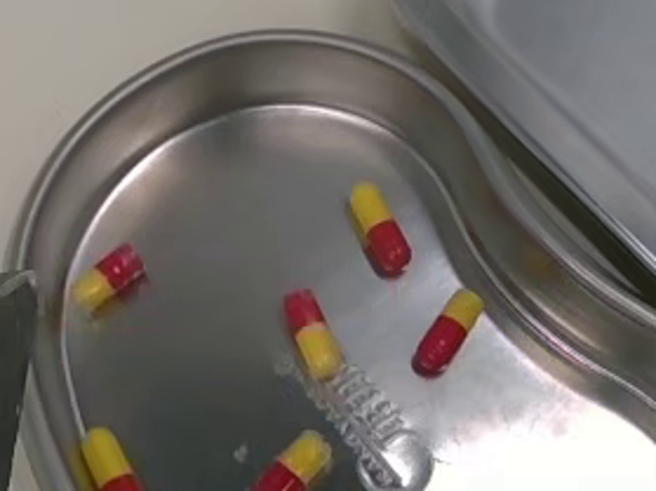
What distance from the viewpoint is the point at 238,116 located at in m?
0.23

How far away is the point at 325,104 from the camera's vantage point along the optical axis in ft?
0.74

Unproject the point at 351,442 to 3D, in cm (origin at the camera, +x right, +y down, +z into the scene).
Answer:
(0.5, 4.0, 19.1)

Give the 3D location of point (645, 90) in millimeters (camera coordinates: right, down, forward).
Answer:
(78, -38, 231)

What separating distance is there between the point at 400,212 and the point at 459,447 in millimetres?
55

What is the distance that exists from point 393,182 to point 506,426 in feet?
0.20

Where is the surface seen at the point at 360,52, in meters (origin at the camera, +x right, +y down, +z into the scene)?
(0.007, -0.044, 0.211)

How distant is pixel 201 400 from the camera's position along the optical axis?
0.642ft

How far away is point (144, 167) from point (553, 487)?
115 mm

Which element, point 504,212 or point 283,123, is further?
point 283,123

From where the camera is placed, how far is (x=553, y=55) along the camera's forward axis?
0.24 metres

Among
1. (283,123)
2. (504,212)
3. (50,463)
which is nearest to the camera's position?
(50,463)

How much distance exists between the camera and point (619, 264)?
188mm

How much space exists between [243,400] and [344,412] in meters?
0.02

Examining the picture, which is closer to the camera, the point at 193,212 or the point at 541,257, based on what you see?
the point at 541,257

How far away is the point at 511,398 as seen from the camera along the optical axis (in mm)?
195

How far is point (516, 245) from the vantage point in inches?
7.76

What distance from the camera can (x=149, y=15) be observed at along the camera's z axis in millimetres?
249

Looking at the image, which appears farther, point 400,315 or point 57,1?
point 57,1

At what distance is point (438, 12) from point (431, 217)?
0.156 ft

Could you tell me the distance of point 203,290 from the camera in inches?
8.14

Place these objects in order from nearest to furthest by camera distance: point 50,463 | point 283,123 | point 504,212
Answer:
point 50,463 → point 504,212 → point 283,123

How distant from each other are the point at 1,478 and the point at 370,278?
0.13 meters
